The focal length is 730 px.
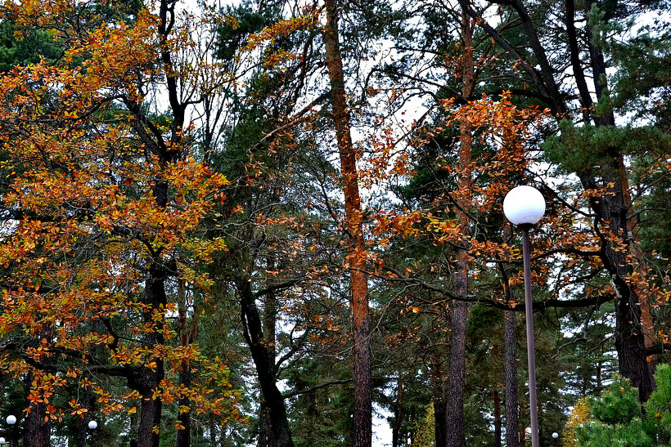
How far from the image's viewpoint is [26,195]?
1147cm

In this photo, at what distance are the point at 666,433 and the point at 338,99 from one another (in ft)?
28.3

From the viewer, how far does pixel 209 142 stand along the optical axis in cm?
1425

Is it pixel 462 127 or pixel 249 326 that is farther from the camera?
pixel 249 326

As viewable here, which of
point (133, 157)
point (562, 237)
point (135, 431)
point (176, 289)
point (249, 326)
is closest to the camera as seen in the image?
point (562, 237)

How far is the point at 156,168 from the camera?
12.1 m

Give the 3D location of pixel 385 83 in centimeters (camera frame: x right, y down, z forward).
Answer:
(97, -278, 1454)

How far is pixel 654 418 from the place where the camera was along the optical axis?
7158 mm

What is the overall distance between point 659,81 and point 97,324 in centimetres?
1492

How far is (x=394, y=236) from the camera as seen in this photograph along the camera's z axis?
43.0ft

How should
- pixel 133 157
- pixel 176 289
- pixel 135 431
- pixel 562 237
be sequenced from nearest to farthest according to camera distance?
pixel 562 237, pixel 133 157, pixel 176 289, pixel 135 431

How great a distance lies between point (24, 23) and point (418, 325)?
11658 millimetres

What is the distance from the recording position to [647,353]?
10.5 meters

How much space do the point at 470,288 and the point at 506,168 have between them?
7.05 m

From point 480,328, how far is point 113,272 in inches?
474

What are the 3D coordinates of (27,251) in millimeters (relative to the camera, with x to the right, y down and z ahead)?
(-5048, 456, 11533)

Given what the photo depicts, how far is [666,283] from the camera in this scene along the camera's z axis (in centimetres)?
1214

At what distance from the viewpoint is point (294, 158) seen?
1435cm

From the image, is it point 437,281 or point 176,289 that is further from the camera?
point 176,289

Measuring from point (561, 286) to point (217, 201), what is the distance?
21.6 feet

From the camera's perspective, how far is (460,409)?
601 inches

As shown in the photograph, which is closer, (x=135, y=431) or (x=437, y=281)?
(x=437, y=281)

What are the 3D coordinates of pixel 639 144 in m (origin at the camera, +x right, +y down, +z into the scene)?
(3.63, -0.95, 9.02)
